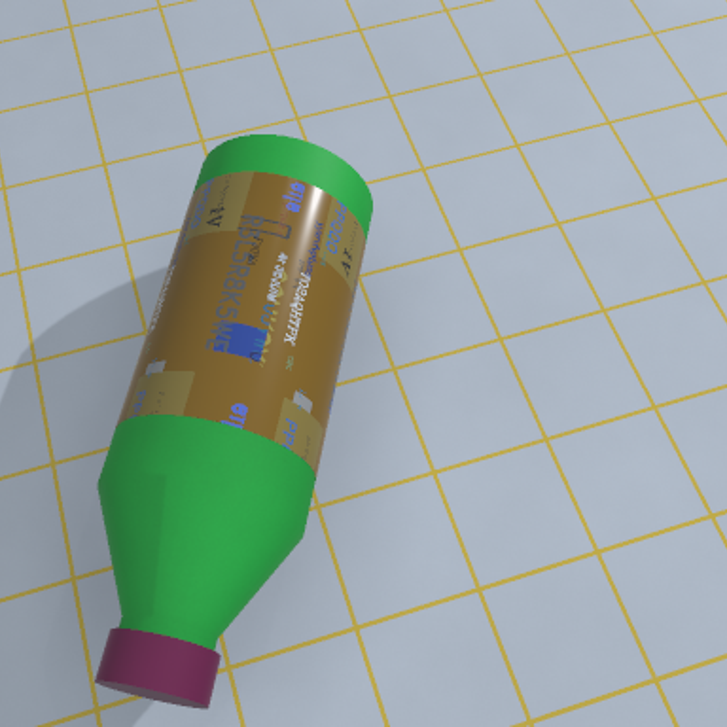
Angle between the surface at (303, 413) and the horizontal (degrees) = 55
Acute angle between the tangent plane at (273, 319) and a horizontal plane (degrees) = 22
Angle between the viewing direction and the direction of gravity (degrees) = 27
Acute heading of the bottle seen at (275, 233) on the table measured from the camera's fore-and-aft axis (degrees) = 6
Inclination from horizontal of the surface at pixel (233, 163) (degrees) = 27
